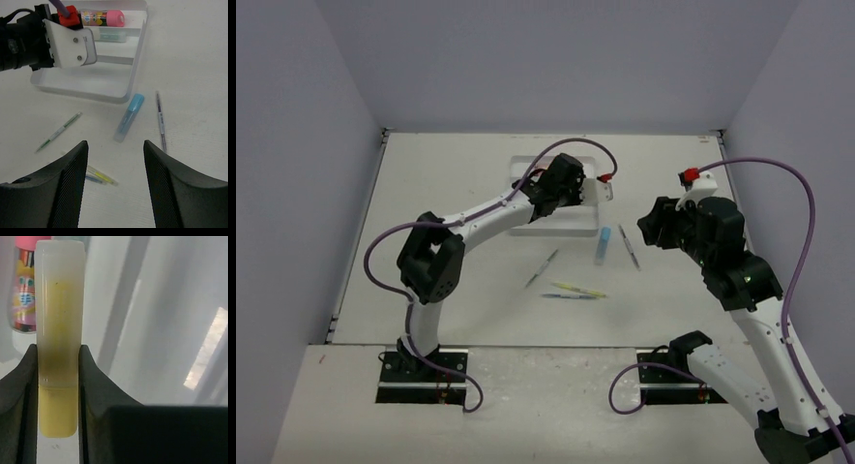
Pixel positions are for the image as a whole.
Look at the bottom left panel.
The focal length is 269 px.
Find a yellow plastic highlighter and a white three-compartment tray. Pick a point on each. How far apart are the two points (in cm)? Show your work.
Yellow plastic highlighter: at (60, 308), depth ≈ 13.5 cm
White three-compartment tray: at (128, 273), depth ≈ 23.6 cm
Offset in the image plane ≈ 6.5 cm
Depth offset = 23.6 - 13.5 = 10.1 cm
Distance = √(offset in the image plane² + depth offset²) = √(6.5² + 10.1²) = 12.0 cm
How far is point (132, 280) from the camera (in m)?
0.242
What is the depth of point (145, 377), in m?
0.264
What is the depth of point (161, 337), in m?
0.242
